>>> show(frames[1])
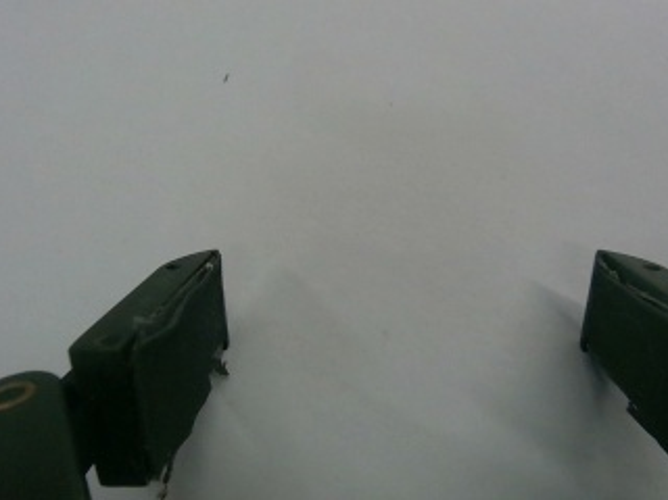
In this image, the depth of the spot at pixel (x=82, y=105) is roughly 143 millimeters.
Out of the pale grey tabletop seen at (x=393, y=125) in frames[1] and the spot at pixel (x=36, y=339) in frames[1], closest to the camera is the spot at pixel (x=36, y=339) in frames[1].
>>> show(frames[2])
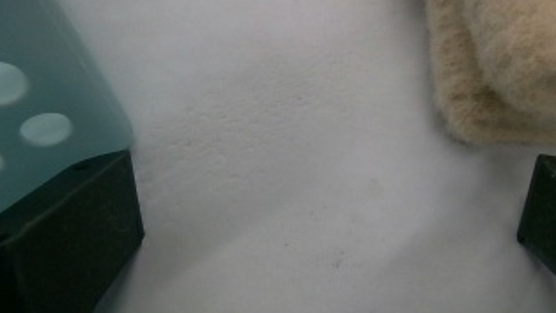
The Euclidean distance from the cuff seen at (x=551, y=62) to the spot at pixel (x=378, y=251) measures 55 millimeters.
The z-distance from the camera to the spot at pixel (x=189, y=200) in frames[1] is 123 millimeters.
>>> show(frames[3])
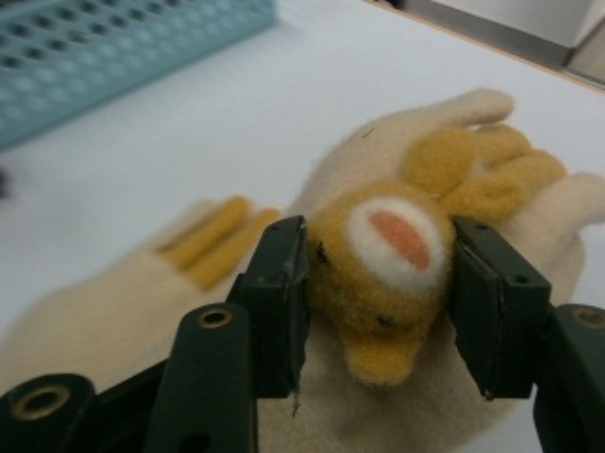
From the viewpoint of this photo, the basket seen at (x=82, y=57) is 307 millimeters away.
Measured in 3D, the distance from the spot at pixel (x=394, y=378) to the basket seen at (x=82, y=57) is 325 millimeters.
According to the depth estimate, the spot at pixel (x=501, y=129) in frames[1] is 129 millimeters from the camera.
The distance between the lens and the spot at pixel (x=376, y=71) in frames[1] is 143 millimeters.
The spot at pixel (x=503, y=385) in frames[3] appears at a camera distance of 71 millimeters.
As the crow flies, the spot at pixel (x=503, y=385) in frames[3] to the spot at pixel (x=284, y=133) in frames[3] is 255 millimeters.
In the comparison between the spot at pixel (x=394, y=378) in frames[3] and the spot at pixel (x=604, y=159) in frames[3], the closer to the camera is the spot at pixel (x=394, y=378) in frames[3].
